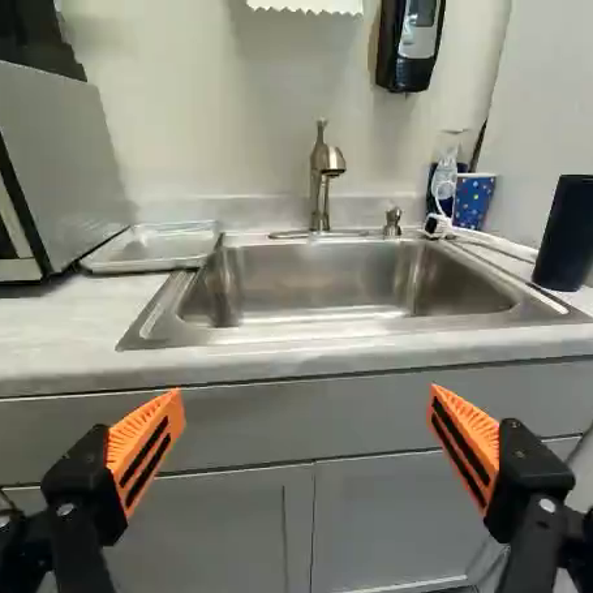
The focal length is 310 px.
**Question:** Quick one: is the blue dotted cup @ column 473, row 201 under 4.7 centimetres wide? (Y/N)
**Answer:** N

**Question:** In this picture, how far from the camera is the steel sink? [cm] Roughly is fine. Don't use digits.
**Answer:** eighty-one centimetres

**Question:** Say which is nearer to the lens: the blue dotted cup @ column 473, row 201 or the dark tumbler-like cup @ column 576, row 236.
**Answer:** the dark tumbler-like cup

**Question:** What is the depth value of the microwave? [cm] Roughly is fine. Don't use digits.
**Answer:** fifty-one centimetres

